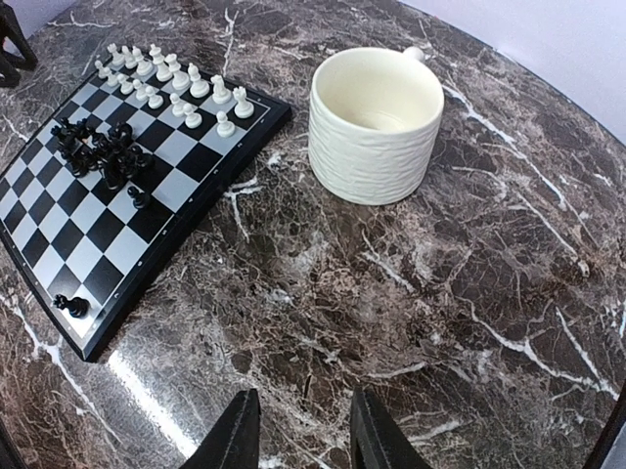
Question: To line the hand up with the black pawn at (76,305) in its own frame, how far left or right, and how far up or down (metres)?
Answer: 0.180 m to the left / 0.057 m down

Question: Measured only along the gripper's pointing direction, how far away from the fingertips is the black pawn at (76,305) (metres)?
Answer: 0.111 m

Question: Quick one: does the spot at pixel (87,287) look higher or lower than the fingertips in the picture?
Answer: higher

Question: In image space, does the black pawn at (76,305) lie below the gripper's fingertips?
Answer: no

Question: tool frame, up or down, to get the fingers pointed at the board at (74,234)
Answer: down

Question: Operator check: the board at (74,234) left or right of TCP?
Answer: left

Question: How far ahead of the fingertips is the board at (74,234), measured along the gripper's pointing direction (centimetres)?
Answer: 16.5 cm

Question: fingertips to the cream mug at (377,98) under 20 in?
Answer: yes

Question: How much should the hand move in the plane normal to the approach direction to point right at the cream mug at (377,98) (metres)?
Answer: 0.058 m to the right / 0.079 m up

